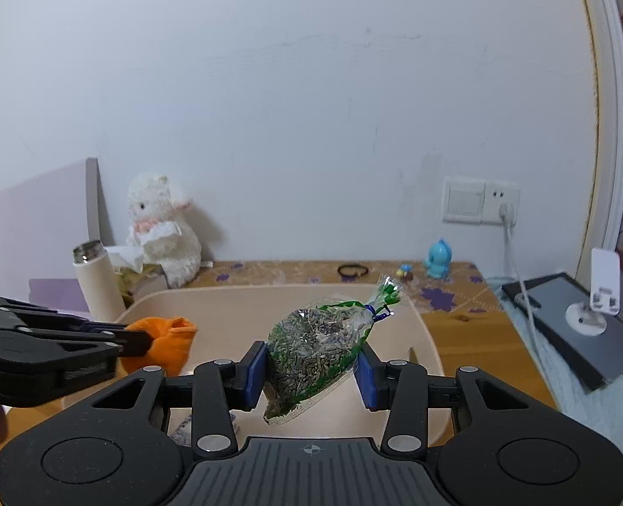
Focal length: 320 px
The scene depth at the basin at (421, 338) is 252 mm.
The z-distance from the camera to the tablet at (564, 299) is 507 mm.
The Euclidean distance from the basin at (421, 338) to the tablet at (564, 299) measures 494 mm.
